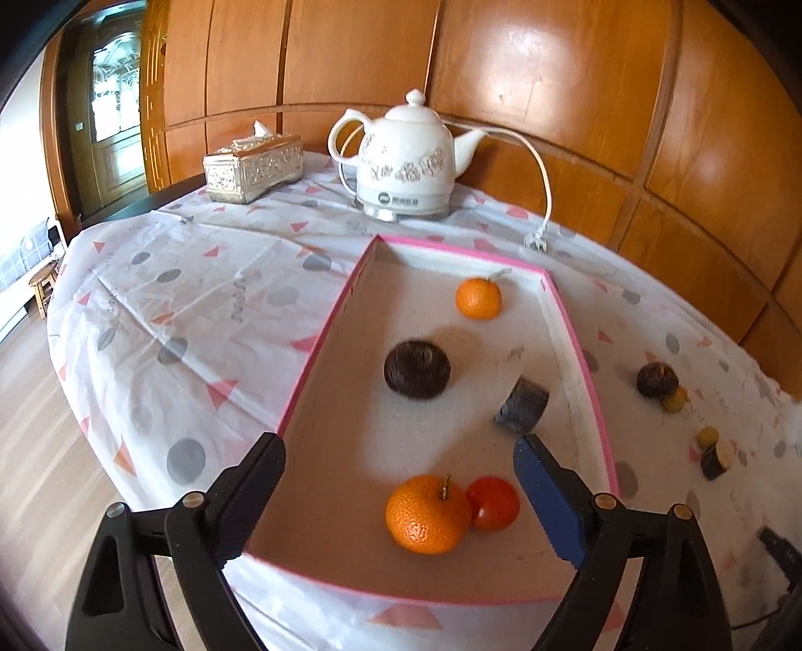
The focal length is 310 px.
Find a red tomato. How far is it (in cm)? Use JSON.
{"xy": [494, 504], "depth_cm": 13.0}
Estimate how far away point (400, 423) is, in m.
0.183
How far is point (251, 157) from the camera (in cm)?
39.4
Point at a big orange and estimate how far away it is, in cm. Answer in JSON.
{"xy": [428, 515], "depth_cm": 11.4}
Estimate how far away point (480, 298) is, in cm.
24.4
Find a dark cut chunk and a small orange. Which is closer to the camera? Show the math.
Dark cut chunk: at (521, 405), depth ~ 17.0 cm
Small orange: at (478, 298), depth ~ 24.4 cm
Depths: 17.0 < 24.4
Closer: dark cut chunk
